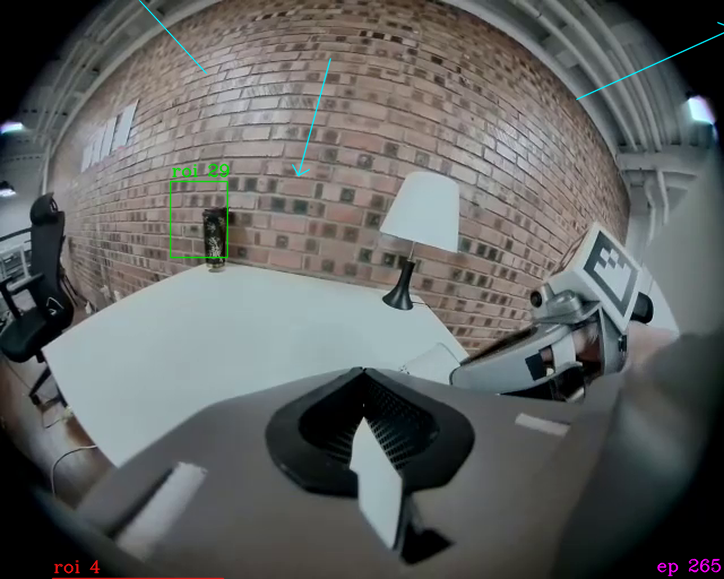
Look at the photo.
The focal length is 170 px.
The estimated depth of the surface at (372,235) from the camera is 559 mm.
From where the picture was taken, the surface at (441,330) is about 419 mm away.
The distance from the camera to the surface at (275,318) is 325 mm.
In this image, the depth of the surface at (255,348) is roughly 237 mm.
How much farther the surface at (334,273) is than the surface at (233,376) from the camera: 415 mm.
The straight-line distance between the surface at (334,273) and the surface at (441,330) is 391 mm.
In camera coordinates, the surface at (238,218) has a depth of 506 mm.
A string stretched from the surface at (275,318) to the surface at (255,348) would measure 95 mm.
